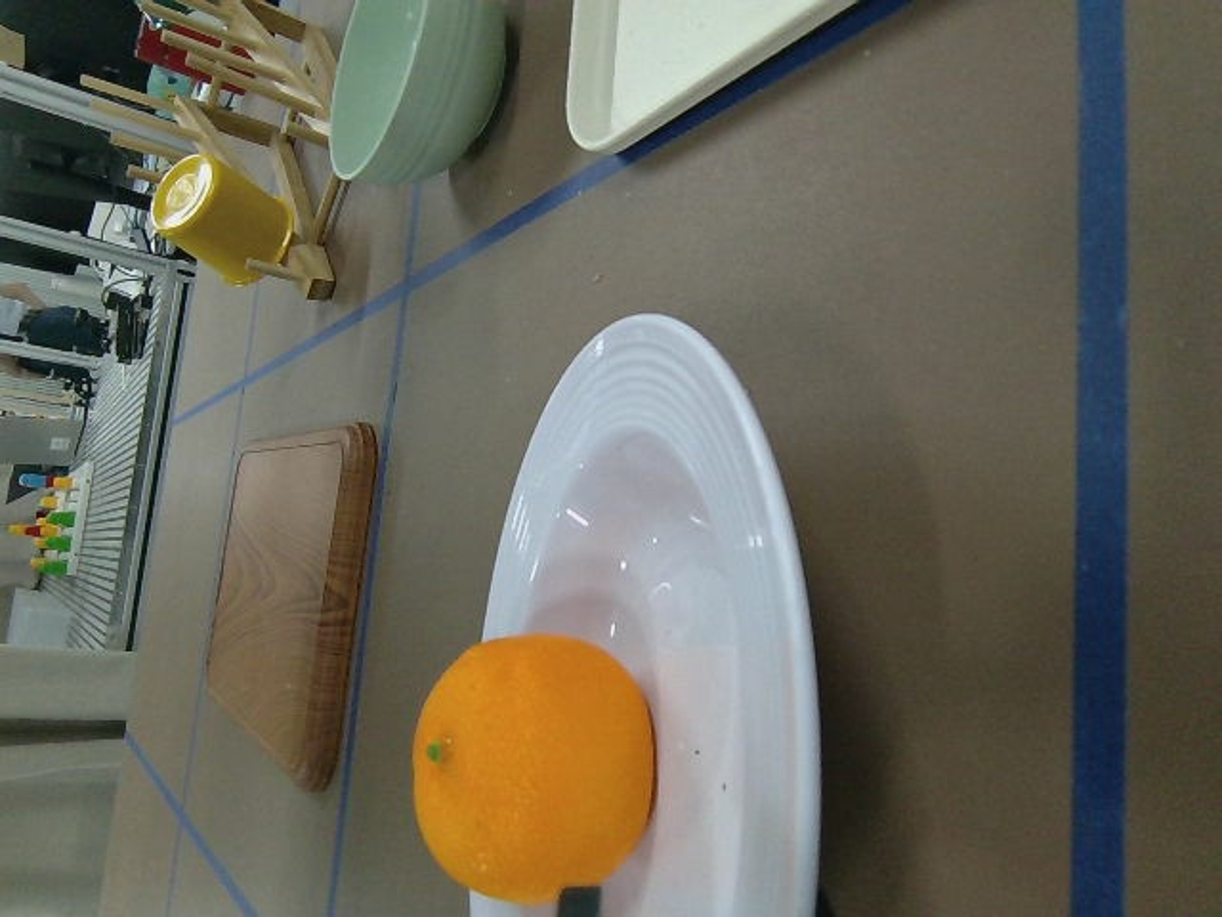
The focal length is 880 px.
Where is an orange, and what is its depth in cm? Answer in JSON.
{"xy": [531, 749], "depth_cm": 22.2}
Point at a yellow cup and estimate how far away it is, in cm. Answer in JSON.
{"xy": [210, 209], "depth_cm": 60.4}
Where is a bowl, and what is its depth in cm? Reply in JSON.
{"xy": [422, 62], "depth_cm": 39.0}
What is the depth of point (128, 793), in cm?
103.1
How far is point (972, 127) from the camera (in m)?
0.21
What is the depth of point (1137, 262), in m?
0.18
